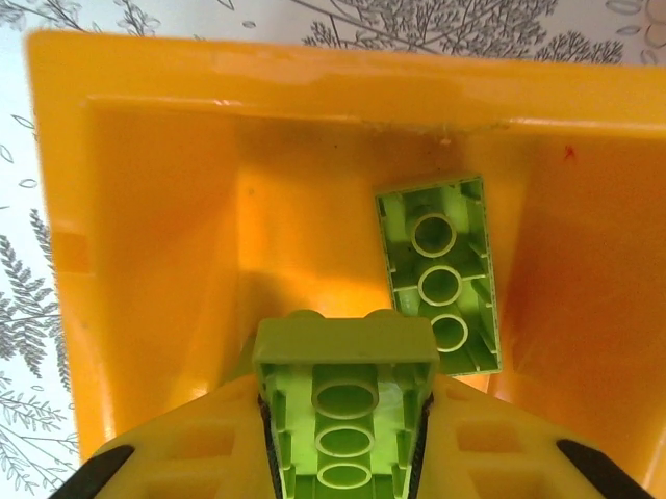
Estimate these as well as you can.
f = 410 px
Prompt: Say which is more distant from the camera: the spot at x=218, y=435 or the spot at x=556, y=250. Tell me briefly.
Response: Farther: the spot at x=556, y=250

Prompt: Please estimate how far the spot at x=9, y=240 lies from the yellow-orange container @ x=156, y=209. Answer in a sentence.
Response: The distance is about 10.9 centimeters.

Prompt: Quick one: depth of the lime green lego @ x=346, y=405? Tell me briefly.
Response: About 7.8 centimeters.

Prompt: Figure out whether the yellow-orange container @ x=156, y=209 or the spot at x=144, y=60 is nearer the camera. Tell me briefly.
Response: Looks like the spot at x=144, y=60.

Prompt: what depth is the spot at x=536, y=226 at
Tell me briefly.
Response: About 13.3 centimeters from the camera.

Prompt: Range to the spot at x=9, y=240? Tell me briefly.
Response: 15.4 centimeters.

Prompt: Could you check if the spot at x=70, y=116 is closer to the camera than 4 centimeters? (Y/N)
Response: N

